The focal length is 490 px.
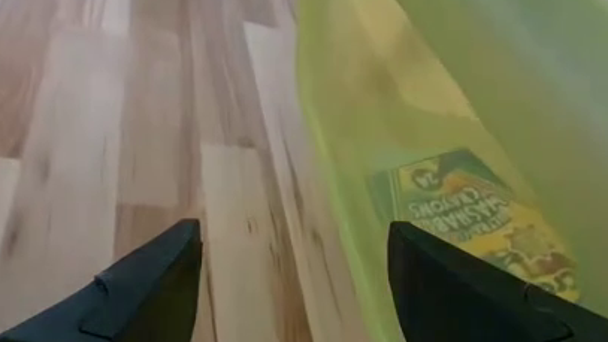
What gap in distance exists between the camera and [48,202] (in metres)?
0.20

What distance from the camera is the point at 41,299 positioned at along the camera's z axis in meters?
0.17

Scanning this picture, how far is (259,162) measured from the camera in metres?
0.28

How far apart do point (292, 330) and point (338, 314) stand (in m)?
0.03

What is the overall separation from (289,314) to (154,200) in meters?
0.08

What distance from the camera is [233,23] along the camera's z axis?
372 millimetres

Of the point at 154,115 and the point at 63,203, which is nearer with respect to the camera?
the point at 63,203

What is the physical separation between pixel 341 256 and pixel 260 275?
4.9 cm

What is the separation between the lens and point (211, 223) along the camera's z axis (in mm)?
233

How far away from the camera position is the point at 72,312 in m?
0.06

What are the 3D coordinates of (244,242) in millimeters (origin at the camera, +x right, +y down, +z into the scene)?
(-29, 35, 234)

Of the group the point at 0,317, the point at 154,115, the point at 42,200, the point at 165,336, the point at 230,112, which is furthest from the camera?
the point at 230,112

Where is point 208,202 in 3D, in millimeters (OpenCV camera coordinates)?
(-49, 16, 241)

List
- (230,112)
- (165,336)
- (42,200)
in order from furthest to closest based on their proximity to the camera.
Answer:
(230,112)
(42,200)
(165,336)

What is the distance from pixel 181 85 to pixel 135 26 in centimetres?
6.3

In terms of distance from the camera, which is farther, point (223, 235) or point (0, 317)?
point (223, 235)

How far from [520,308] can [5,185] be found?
20.6cm

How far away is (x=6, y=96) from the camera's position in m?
0.23

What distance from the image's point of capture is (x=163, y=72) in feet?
0.97

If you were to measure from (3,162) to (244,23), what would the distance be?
0.22 meters

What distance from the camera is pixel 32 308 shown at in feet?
0.56

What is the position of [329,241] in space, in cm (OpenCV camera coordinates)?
(1.3, 3.7, 25.7)

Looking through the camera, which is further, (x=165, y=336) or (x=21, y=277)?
(x=21, y=277)
